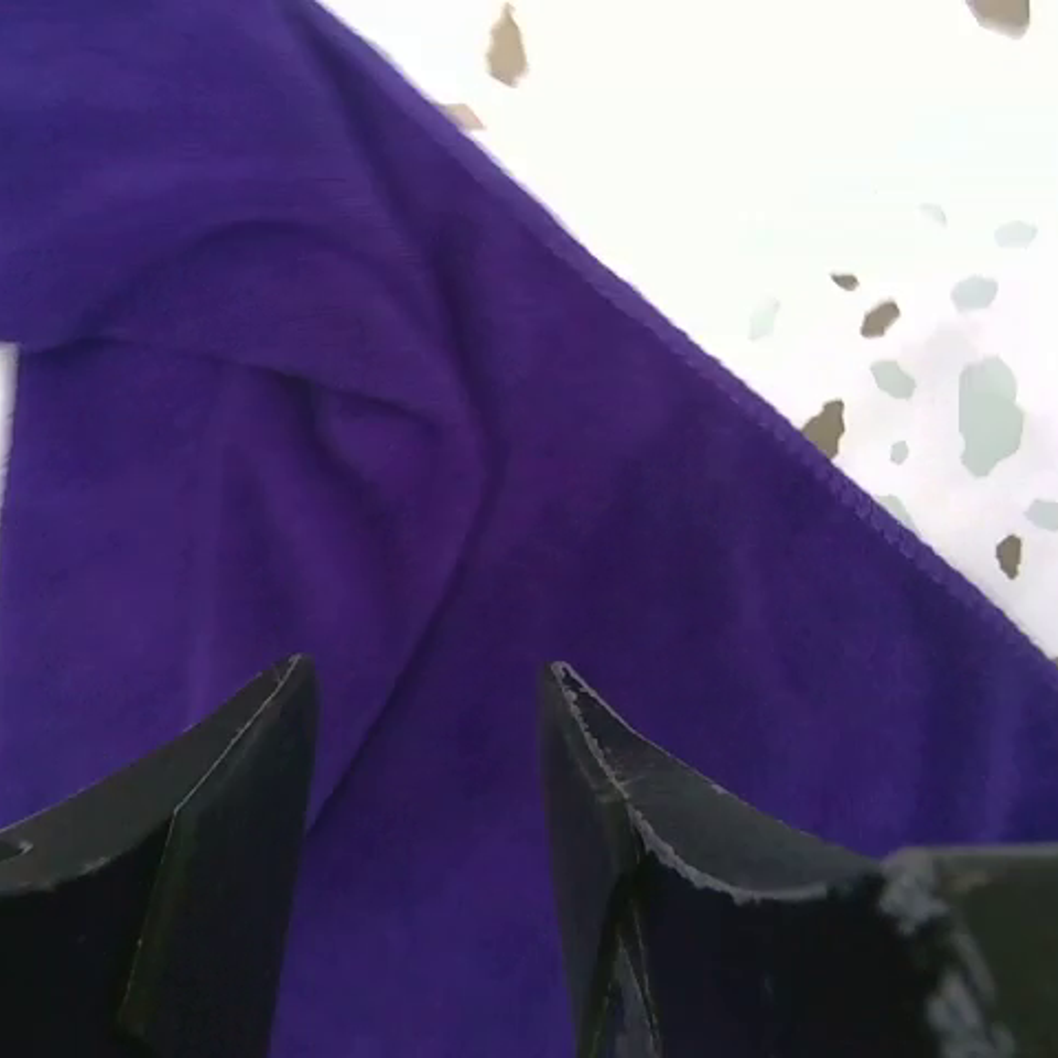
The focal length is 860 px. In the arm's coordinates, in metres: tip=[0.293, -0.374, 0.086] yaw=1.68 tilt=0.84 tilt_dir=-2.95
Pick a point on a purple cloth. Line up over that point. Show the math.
Purple cloth: pixel (347, 417)
Going straight down, the gripper lands at: (455, 634)
Error right in the picture ≈ -0.024 m
Error up in the picture ≈ 0.052 m
Picture right, in the arm's axes = (cos(yaw), sin(yaw)) = (cos(1.68), sin(1.68)) = (-0.109, 0.994)
Picture up, in the arm's axes = (-sin(yaw), cos(yaw)) = (-0.994, -0.109)
Move = error right * picture right + error up * picture up = -0.024 * (-0.109, 0.994) + 0.052 * (-0.994, -0.109) = (-0.049, -0.030) m
Target = tip + move = (0.293, -0.374) + (-0.049, -0.030) = (0.244, -0.404) m
Distance to move = sqrt((-0.049)^2 + (-0.030)^2) = 0.057 m
Already lined up (within 0.02 m)? 0.057 >= 0.02, so no
